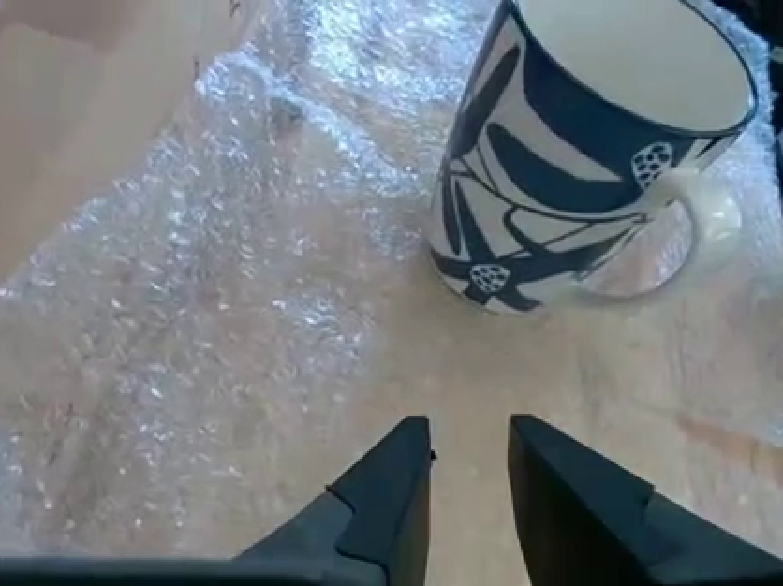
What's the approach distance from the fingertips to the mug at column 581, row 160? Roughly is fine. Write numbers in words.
Eight centimetres.

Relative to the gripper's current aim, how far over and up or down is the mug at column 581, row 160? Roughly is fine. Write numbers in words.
Right: four centimetres and up: five centimetres.

